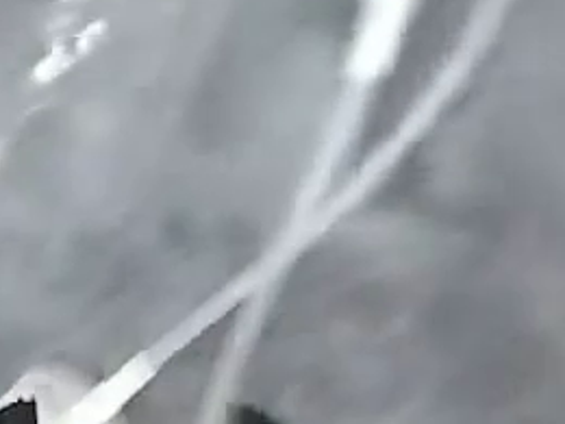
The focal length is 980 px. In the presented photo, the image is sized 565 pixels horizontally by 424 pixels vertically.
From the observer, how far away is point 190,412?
160 mm

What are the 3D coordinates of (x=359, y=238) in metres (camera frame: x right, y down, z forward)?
(0.011, 0.004, 0.148)

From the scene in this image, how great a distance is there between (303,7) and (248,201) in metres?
0.029

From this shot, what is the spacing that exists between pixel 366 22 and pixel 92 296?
0.057 m

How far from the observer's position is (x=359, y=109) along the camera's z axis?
13.8 centimetres

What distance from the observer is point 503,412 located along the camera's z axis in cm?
16.5

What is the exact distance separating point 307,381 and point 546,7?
0.215 feet

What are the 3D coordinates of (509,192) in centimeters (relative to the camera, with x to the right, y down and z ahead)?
(3.2, -0.3, 14.7)

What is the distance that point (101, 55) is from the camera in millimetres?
131

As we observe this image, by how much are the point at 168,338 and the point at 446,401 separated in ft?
0.153

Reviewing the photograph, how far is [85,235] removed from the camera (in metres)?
0.144

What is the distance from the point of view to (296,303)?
15.2cm

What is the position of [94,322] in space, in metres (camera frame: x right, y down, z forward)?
(-0.029, 0.017, 0.151)

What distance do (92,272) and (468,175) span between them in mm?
57

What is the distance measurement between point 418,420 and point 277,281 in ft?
0.119

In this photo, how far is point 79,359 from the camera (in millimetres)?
154

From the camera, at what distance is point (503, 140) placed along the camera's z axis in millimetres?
143

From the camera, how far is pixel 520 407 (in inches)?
6.47
